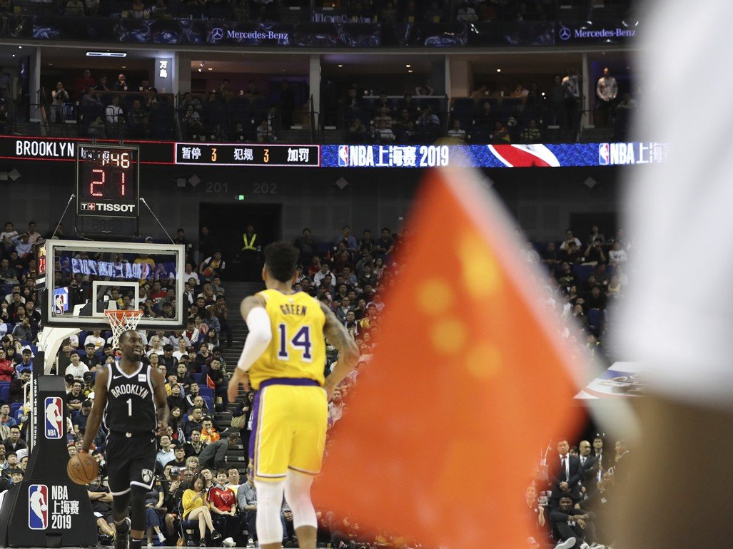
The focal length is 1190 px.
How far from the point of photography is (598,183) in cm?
3662

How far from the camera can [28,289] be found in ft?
91.3

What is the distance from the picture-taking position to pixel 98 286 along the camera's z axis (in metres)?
23.2

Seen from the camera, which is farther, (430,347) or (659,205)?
(430,347)

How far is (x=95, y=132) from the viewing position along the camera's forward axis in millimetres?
32632

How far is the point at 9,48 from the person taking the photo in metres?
35.0

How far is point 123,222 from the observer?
25027mm

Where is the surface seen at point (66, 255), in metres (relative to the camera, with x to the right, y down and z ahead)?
(-7.33, -0.46, 29.07)

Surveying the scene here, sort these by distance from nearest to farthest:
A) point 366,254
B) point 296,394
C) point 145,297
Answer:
point 296,394 → point 145,297 → point 366,254

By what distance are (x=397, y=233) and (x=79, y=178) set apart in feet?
46.3

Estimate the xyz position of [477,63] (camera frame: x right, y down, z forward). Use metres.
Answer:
(3.50, -6.63, 37.33)

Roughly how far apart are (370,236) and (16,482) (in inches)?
707

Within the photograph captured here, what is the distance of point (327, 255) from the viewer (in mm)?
33131

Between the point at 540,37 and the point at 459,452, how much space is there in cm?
3380

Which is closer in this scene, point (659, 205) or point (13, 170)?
point (659, 205)

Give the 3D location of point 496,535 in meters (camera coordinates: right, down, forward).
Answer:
(0.23, 0.46, 2.07)

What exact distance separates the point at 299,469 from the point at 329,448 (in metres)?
3.62

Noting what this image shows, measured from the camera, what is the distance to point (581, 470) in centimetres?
1826

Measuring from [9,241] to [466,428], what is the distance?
31022mm

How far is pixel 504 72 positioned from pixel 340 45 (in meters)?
6.58

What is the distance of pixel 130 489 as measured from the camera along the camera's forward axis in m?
9.70

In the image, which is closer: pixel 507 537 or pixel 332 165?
pixel 507 537

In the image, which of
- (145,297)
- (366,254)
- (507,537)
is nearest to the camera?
(507,537)
